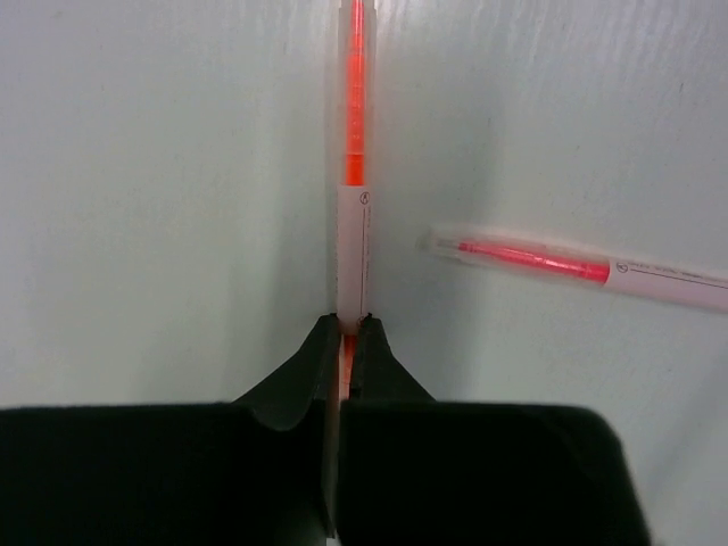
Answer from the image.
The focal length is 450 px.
Checking: how far is the spot at <54, 353> from my camera right now?
16.4cm
Let me know the depth of the spot at <551, 21>.
11.4cm
which is nearer, the spot at <2, 340> or the spot at <565, 99>
the spot at <565, 99>
Camera-to-spot at <114, 379> range?
16.7cm
At what distance from the camera does the spot at <336, 212> appear?
13.7cm
What is the distance between the camera and the spot at <35, 388>?
17.1cm
